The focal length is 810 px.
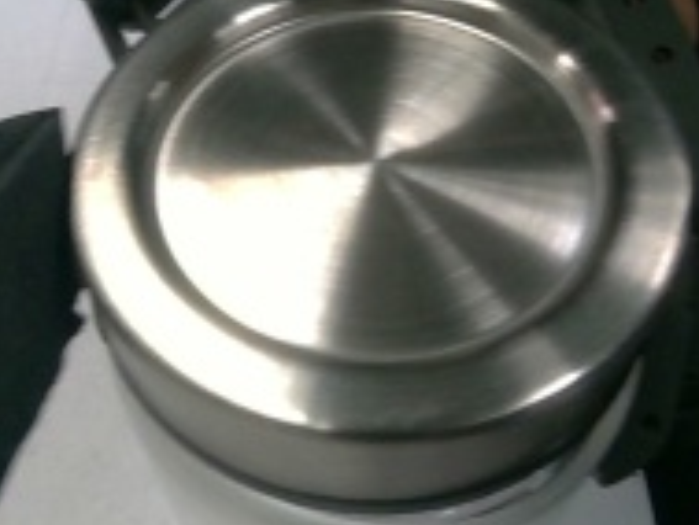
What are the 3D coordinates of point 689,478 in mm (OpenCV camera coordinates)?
(95, 61, 227)

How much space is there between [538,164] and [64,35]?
0.29 meters

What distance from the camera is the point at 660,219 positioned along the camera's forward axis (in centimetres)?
8.6

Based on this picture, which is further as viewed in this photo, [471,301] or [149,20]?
[149,20]

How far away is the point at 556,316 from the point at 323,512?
0.119ft

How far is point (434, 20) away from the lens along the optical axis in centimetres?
9.9

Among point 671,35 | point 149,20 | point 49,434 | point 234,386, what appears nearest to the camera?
point 234,386

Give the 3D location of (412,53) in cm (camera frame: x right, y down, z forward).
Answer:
(0.8, -2.5, 9.7)

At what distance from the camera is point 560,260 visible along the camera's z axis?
84 millimetres

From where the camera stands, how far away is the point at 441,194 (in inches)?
3.47

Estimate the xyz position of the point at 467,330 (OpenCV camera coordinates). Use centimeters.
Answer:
(1.2, 0.7, 8.1)

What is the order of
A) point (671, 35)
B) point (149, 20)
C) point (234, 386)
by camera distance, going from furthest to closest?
1. point (149, 20)
2. point (671, 35)
3. point (234, 386)

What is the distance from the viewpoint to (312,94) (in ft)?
0.31

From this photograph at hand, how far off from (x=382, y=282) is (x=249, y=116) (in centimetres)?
2.7

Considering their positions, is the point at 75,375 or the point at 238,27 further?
the point at 75,375

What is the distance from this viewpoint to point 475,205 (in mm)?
87

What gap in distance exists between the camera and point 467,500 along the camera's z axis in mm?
95

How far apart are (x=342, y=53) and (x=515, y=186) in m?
0.03

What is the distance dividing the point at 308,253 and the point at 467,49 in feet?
0.11

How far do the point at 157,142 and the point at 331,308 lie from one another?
2.9 cm

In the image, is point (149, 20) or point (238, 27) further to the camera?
point (149, 20)

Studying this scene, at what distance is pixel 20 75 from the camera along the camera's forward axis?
1.032 feet

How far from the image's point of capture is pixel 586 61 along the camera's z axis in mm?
95
